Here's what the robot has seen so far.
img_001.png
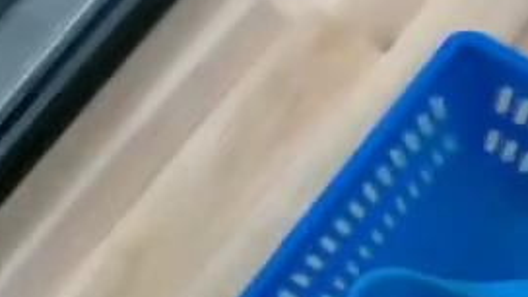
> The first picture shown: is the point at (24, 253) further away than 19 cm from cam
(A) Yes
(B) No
(A)
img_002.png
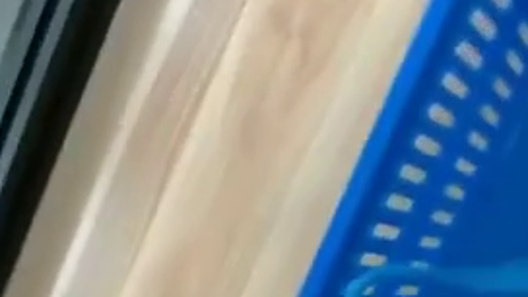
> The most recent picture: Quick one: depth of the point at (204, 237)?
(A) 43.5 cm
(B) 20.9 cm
(B)
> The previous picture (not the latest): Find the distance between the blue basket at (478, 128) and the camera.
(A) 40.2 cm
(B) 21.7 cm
(B)
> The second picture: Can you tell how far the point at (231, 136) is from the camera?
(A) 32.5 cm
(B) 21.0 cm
(B)
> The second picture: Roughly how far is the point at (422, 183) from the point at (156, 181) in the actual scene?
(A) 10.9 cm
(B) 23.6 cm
(A)
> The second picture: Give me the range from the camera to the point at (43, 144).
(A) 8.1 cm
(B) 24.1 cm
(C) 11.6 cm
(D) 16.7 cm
(B)
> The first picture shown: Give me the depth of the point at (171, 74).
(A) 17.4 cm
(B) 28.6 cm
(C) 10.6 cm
(B)
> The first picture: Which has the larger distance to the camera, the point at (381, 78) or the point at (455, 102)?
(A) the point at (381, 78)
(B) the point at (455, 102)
(A)
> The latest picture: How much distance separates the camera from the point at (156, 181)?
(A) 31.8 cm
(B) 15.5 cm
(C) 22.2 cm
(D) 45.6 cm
(C)
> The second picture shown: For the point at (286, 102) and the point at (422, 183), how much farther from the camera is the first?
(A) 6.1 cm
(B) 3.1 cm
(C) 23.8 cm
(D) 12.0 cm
(A)
